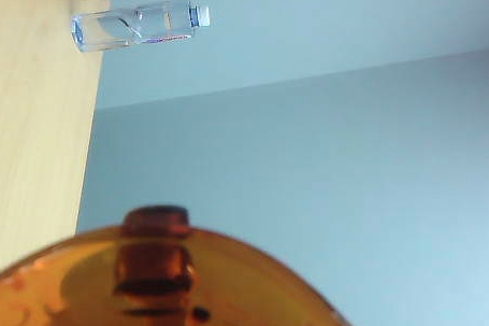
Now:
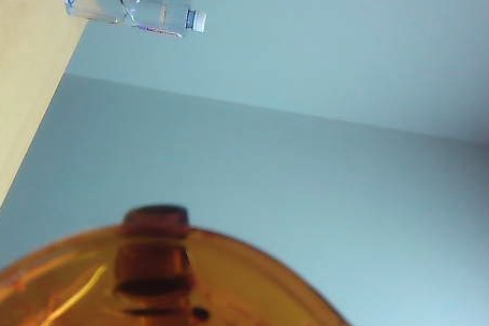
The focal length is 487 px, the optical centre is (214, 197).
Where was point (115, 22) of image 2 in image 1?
[126, 44]
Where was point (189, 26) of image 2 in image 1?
[195, 24]
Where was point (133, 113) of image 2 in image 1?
[177, 124]
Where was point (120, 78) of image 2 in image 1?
[156, 95]
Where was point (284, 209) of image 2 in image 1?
[351, 171]
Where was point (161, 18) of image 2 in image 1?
[167, 26]
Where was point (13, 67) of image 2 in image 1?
[45, 118]
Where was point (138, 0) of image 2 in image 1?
[140, 17]
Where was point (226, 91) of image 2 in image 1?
[259, 74]
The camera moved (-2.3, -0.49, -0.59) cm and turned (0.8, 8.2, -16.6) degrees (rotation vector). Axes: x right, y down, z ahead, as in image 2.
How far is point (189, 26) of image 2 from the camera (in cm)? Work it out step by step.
Same point in image 1: (195, 24)
Lens distortion: small
Without the rotation = (195, 24) rotated by (-0.8, -8.2, 16.6) degrees = (175, 22)
Shift in x = 175 - 189 = -14 px
Pixels from centre = 175 - 214 = -39 px
Depth = (focal length · move right - pixels from centre · move ahead) / shift = (487 · (-2.3) - (-39) · (-0.59)) / (-14) = (-1120.1 - 23.01) / (-14) = -1143.11 / (-14) = 81.7 cm
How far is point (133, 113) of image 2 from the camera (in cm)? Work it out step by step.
Same point in image 1: (177, 124)
Lens distortion: small
Without the rotation = (177, 124) rotated by (-0.8, -8.2, 16.6) degrees = (129, 112)
Shift in x = 129 - 133 = -4 px, too small to triangulate
Depth by eye ≈ 245.6 cm
